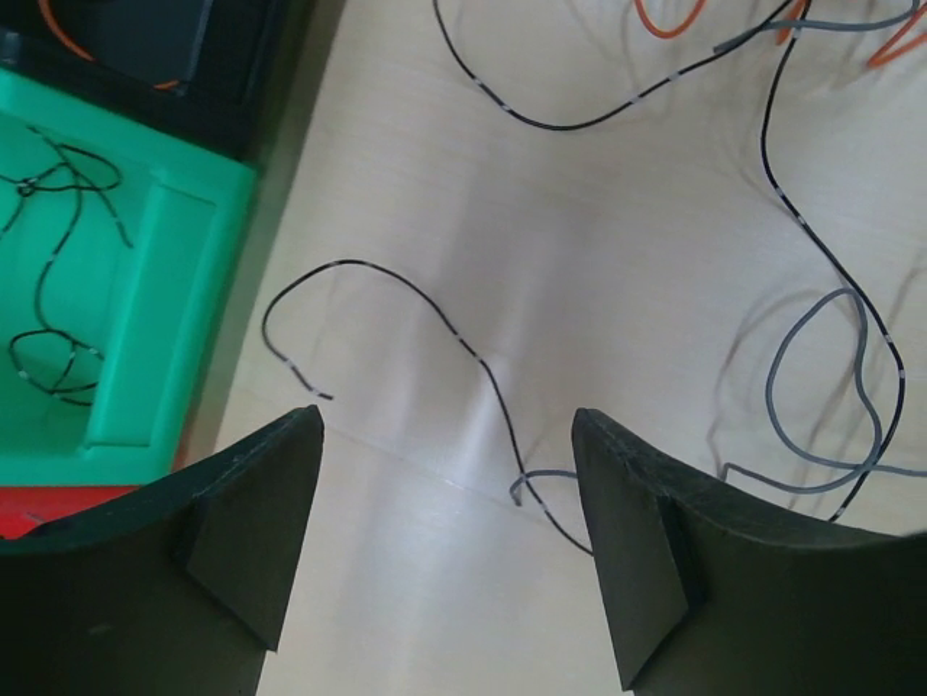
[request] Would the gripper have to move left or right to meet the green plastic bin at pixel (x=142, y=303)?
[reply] left
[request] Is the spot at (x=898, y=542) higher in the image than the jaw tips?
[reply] no
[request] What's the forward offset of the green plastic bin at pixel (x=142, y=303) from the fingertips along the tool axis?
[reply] 48 mm
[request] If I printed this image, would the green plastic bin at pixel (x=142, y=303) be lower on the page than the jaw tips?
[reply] no
